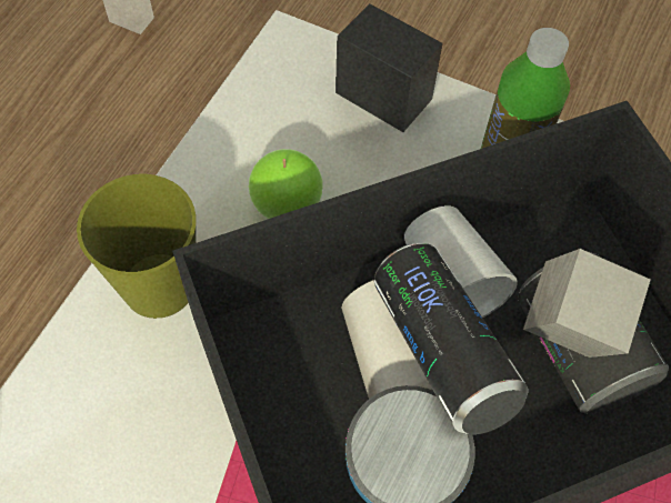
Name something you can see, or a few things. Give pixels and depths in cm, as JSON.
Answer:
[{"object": "cup", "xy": [139, 240], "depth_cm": 71.8}, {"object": "block", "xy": [587, 304], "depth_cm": 57.9}, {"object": "bottle", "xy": [530, 89], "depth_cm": 68.4}, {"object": "can", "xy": [408, 453], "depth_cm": 55.2}]

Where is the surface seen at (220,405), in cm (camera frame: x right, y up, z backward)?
(-9.2, -12.4, -67.9)

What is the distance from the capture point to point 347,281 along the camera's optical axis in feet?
2.400

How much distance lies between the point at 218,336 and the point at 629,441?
0.340 m

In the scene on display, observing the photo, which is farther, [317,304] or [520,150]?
[317,304]

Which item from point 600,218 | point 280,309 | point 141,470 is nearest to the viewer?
point 141,470

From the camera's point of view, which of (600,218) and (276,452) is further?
(600,218)

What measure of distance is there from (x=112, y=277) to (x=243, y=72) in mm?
305

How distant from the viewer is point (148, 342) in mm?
704

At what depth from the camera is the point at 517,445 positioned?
66.5 cm

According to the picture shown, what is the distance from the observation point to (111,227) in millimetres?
683

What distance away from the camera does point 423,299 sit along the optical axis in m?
0.567

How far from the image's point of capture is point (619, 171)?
0.718 meters

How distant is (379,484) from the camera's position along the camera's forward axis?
54.5cm

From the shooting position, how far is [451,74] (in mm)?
2011

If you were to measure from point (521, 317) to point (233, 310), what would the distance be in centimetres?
24.4

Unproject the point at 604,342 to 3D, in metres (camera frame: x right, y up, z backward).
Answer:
(0.183, -0.062, -0.577)

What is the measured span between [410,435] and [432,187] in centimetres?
20.7
